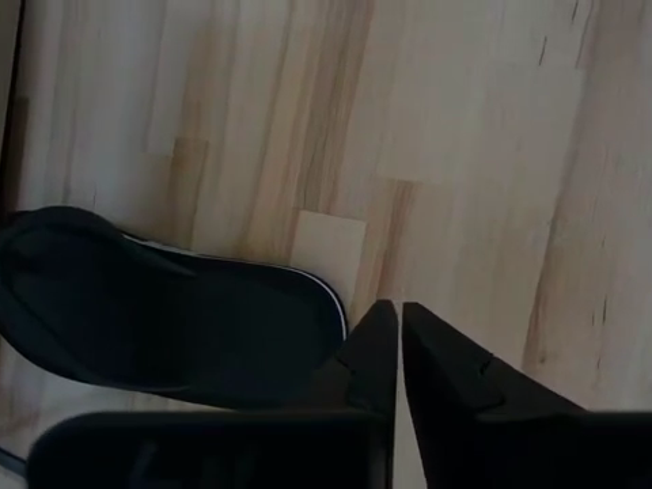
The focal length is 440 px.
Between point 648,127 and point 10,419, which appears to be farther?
point 10,419

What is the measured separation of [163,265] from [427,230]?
0.521ft

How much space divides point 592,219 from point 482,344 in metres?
0.08

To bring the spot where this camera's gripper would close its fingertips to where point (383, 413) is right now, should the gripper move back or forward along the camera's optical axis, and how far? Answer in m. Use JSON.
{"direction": "back", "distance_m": 0.049}

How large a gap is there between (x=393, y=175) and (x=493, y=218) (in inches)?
2.30

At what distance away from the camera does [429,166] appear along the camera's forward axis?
233 mm

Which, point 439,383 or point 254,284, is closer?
point 439,383

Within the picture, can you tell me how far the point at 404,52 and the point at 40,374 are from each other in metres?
0.35

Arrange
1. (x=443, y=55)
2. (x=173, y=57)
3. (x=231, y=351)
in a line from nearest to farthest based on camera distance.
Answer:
(x=443, y=55), (x=231, y=351), (x=173, y=57)

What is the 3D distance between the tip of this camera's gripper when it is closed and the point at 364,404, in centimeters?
5.1

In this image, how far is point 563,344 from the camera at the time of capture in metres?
0.21

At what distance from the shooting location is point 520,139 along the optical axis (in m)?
0.21

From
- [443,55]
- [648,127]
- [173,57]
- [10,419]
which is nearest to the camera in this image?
[648,127]

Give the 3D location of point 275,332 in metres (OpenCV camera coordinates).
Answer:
(-0.028, 0.049, 0.251)

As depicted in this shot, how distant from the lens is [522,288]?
21.6 cm

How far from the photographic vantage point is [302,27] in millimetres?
262

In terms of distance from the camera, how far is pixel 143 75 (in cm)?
30.8

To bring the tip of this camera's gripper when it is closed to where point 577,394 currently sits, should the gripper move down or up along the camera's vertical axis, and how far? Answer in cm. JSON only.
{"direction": "down", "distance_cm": 5.4}

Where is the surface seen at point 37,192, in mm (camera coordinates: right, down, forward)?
(-217, -39, 346)

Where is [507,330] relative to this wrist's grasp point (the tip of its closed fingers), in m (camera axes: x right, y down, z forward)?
(0.075, 0.024, 0.110)

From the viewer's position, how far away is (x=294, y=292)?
0.807ft

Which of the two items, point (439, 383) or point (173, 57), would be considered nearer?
point (439, 383)

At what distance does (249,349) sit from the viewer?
25.7 centimetres

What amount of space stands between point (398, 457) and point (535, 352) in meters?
0.10

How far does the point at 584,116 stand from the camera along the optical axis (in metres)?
0.20

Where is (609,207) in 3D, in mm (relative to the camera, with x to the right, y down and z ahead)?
(136, -18, 200)
